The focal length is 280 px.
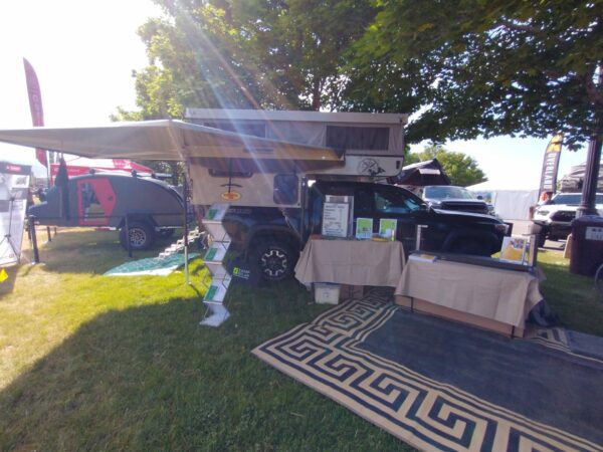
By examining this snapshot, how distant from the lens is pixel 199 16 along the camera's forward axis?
22.6 feet

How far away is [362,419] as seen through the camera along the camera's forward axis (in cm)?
209

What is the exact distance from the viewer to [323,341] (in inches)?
123

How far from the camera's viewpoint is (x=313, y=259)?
13.3 feet

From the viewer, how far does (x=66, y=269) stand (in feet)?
17.5

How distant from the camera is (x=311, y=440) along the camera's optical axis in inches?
75.0

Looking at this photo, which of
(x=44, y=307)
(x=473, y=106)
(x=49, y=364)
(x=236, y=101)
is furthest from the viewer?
(x=236, y=101)

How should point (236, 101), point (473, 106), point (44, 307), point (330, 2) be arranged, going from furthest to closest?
point (236, 101) > point (473, 106) > point (330, 2) > point (44, 307)

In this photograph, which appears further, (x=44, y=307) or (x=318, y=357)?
(x=44, y=307)

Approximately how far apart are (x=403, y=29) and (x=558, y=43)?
2.69m

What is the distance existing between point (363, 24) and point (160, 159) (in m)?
4.39

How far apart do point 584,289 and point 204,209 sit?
7.28 meters

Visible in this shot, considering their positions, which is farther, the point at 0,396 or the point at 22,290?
the point at 22,290

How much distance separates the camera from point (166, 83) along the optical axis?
7684 millimetres

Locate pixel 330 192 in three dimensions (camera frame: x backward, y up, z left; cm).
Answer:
(-476, 58, -49)

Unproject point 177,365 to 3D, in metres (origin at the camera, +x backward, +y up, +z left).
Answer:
(-2.64, -1.33, 1.18)

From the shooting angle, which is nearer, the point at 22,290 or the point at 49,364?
the point at 49,364

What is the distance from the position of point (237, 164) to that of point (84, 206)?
4.60 m

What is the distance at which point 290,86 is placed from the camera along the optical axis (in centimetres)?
717

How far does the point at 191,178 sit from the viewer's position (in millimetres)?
4840

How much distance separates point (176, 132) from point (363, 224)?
2.87 m

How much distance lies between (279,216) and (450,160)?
39.2 m

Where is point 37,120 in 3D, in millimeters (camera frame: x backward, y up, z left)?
(-9953, 3808, 9476)
